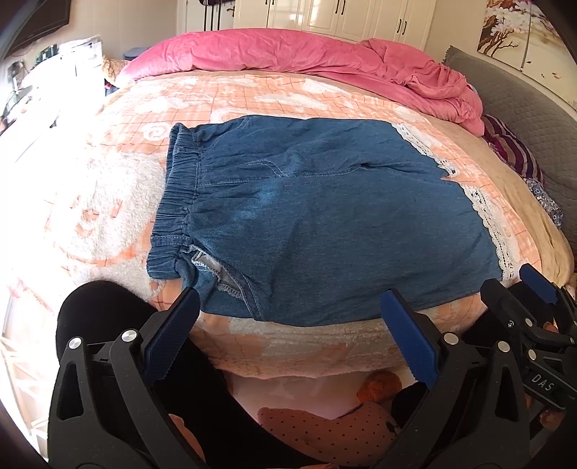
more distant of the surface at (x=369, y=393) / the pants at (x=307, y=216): surface at (x=369, y=393)
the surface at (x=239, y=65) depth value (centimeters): 69
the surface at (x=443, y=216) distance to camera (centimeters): 26
